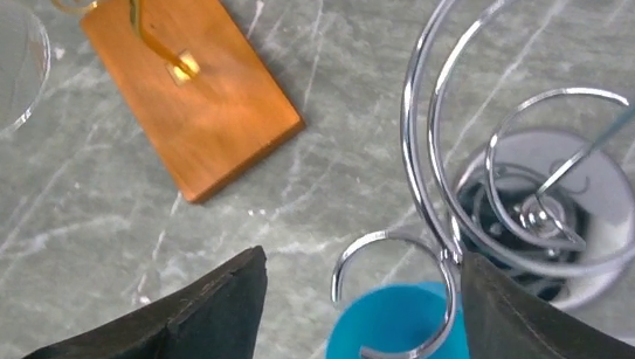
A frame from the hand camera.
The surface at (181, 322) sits 0.09 meters from the camera.
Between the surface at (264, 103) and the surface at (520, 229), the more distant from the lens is the surface at (264, 103).
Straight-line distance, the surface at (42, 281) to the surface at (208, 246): 0.16 meters.
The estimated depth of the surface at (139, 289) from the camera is 0.46 meters.
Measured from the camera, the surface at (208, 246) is 0.45 meters away.
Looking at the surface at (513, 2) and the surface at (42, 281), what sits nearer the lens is the surface at (513, 2).
